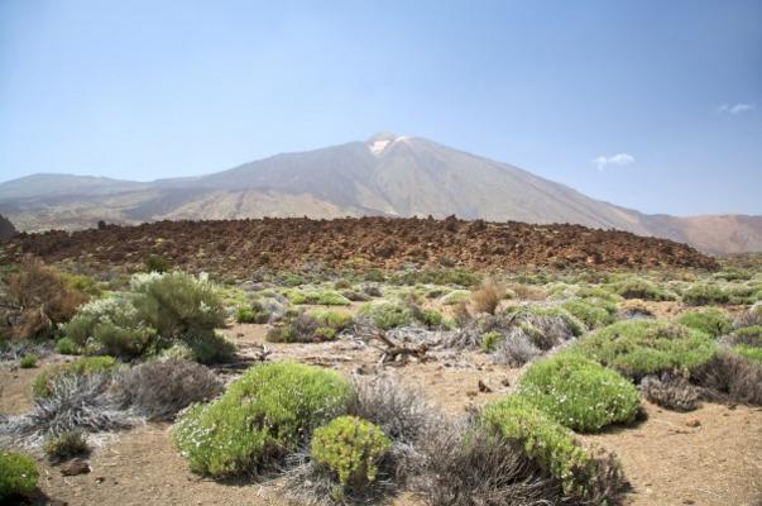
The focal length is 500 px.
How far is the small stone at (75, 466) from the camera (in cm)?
368.6
